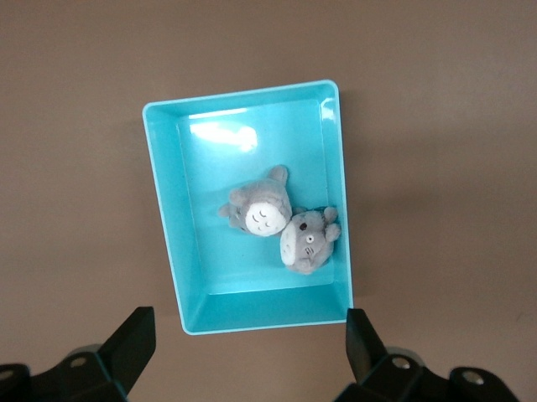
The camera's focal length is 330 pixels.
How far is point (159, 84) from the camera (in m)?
0.486
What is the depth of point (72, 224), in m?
0.535
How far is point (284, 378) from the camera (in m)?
0.587
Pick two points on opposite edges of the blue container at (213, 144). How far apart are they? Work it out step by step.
Physical size ≈ 24.3 cm
Opposite edges: (163, 222), (345, 199)
Size in the image = sqrt((345 - 163)^2 + (222 - 199)^2) = 183 px
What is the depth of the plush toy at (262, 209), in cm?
48.1
